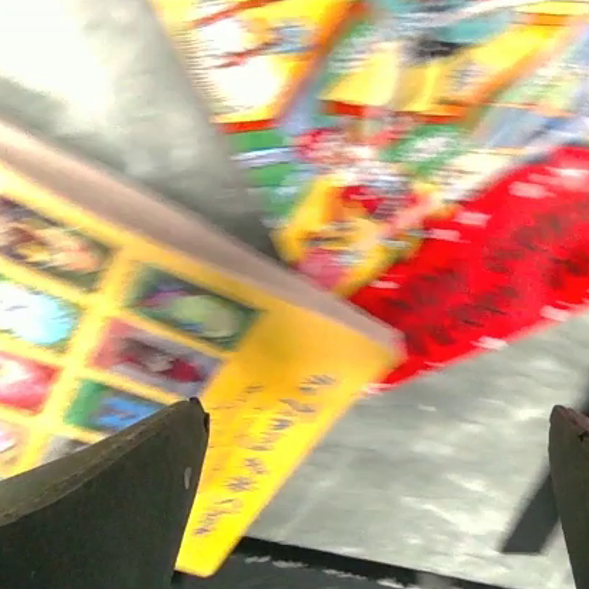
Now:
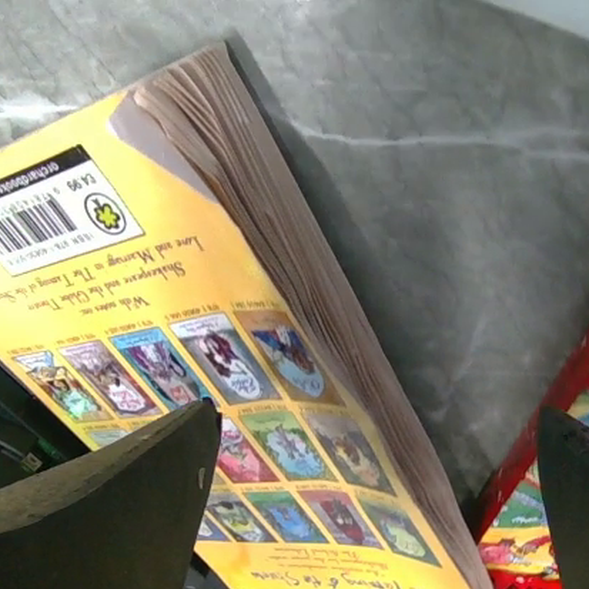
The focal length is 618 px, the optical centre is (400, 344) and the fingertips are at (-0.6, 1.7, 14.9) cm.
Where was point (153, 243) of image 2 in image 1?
out of view
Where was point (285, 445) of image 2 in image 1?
[6, 308]
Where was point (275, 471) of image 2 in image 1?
[43, 358]
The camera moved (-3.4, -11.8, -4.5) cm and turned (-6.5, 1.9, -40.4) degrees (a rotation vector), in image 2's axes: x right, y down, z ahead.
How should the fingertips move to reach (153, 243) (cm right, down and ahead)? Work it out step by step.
Match in image 1: out of view, so can't triangulate
Depth by eye ≈ 14.8 cm
Right of the camera = (x - centre x) * depth / focal length = (153 - 400) * 14.8 / 618 = -5.9 cm
Down from the camera = (y - centre y) * depth / focal length = (243 - 344) * 14.8 / 618 = -2.4 cm
From the fingertips = (right, down, depth) - fingertips = (-5.9, -2.4, 14.8) - (-0.6, 1.7, 14.9) = (-5.3, -4.1, -0.1) cm
Would closing now pinch that exact spot? no
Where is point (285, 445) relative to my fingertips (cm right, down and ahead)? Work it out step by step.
Match in image 1: (6, 308)
Lens distortion: small
With the camera's turn undone = (6, 308) rotated by (6.5, -1.9, 40.4) degrees = (112, -29)
Disparity in y = -29 - 445 = -474 px
Pixels from centre = -29 - 344 = -373 px
Depth = (focal length * move down - pixels from centre * move ahead) / disparity = (618 * (-11.8) - (-373) * (-4.5)) / (-474) = (-7292.4 - 1678.5) / (-474) = -8970.9 / (-474) = 18.9 cm
Right of the camera = (x - centre x) * depth / focal length = (285 - 400) * 18.9 / 618 = -3.5 cm
Down from the camera = (y - centre y) * depth / focal length = (445 - 344) * 18.9 / 618 = 3.1 cm
From the fingertips = (right, down, depth) - fingertips = (-3.5, 3.1, 18.9) - (-0.6, 1.7, 14.9) = (-2.9, 1.4, 4.0) cm
Would closing now pinch that exact spot? no
